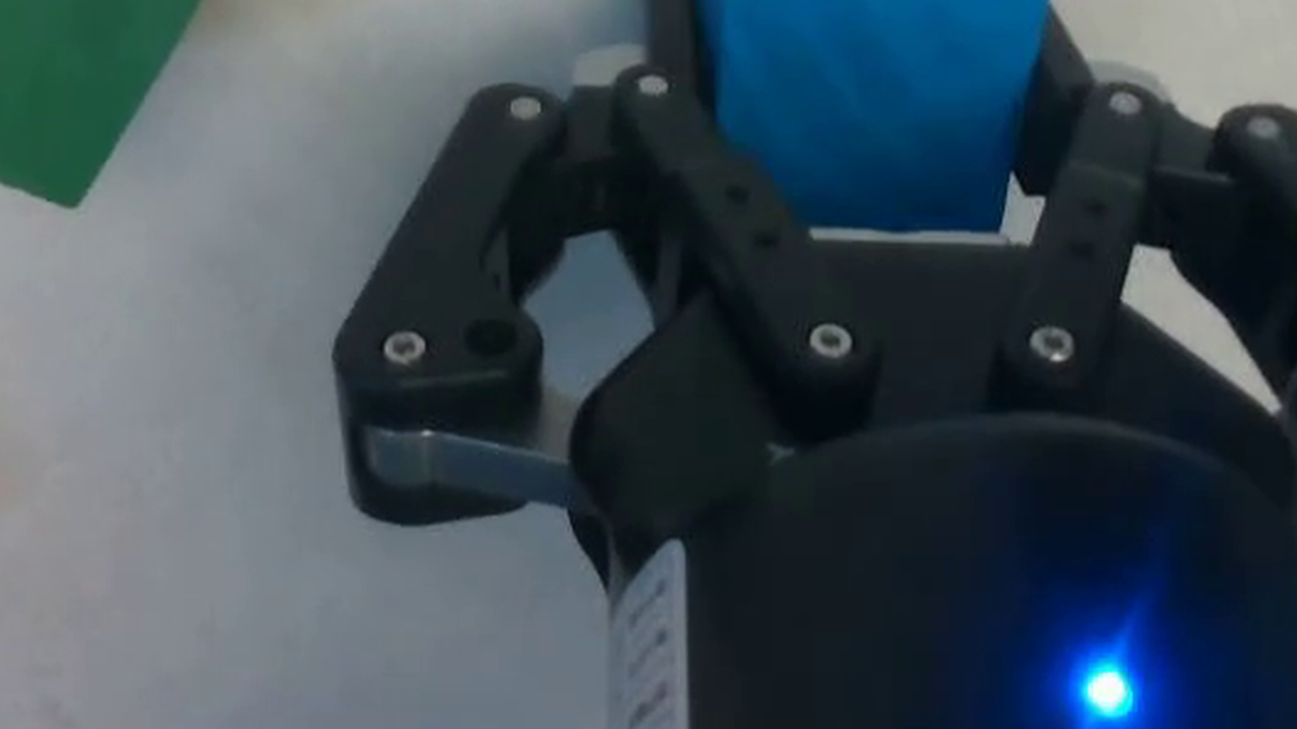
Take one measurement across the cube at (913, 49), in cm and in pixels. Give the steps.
True size: about 4.6 cm
Edge pixels: (713, 54), (1037, 47)
Size in the image = sqrt((1037 - 713)^2 + (54 - 47)^2) = 324 px
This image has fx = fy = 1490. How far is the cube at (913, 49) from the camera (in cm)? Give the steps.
Depth = focal length * true size / size in the image = 1490 * 4.6 / 324 = 21.2 cm
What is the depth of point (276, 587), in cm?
32.0
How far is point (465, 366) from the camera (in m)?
0.152
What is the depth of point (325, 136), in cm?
26.6
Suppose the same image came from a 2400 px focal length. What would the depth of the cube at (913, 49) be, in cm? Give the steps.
Depth = focal length * true size / size in the image = 2400 * 4.6 / 324 = 34.1 cm
